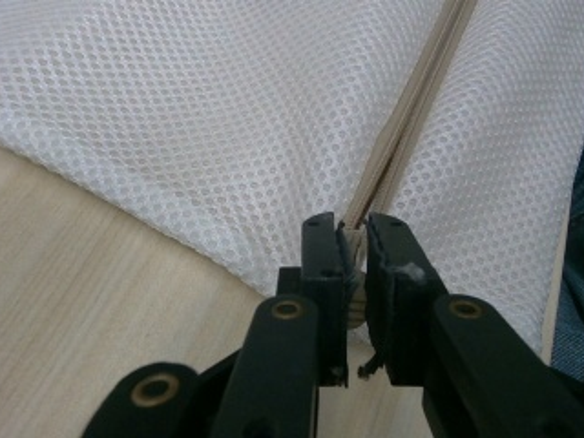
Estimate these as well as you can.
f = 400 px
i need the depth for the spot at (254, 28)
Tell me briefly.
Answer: Estimated at 17.3 cm.
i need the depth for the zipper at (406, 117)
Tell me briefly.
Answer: Estimated at 15.3 cm.
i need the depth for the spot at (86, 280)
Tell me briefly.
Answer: Estimated at 12.7 cm.
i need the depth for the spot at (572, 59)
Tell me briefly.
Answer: Estimated at 16.7 cm.
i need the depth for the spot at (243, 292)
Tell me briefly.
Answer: Estimated at 13.1 cm.
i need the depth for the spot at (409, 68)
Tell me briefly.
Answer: Estimated at 16.3 cm.
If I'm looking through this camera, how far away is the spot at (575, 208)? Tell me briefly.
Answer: Depth: 23.0 cm.
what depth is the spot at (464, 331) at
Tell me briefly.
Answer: I'd estimate 6.3 cm.
